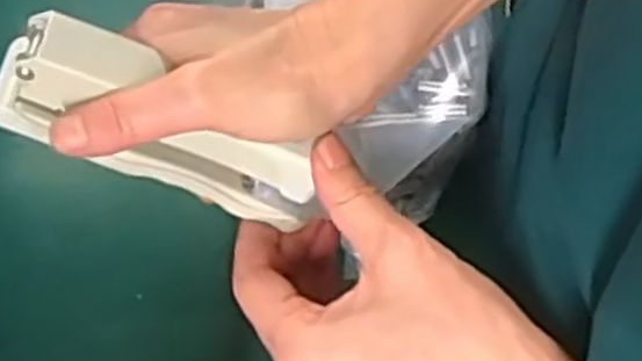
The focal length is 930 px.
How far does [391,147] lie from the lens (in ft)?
1.223

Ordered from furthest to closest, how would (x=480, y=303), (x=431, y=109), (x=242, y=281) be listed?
(x=431, y=109) → (x=242, y=281) → (x=480, y=303)

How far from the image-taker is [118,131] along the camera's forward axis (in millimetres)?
297

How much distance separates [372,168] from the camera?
0.369 m

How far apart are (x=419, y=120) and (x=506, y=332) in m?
0.112

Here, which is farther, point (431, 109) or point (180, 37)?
point (431, 109)

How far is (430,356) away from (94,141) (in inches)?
4.97

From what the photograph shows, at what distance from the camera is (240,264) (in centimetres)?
33.0

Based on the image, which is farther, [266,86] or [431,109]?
[431,109]

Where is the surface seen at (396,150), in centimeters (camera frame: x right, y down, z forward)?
(2.9, -1.2, 37.2)

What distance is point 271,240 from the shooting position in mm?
340

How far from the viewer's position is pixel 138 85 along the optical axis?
0.298 metres

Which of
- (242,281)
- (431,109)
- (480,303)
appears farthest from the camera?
(431,109)

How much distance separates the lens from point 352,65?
0.305m

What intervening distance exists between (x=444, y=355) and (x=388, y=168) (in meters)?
0.096

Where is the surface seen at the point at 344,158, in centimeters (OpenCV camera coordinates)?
(0.7, -0.8, 32.0)

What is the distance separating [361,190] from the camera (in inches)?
12.45

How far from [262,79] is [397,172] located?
9.1 centimetres

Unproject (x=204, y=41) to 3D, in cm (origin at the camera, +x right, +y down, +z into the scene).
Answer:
(-3.8, -4.5, 30.0)

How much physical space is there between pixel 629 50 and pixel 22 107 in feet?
0.626

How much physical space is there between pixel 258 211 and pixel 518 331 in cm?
10.3

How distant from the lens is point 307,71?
30.1 cm
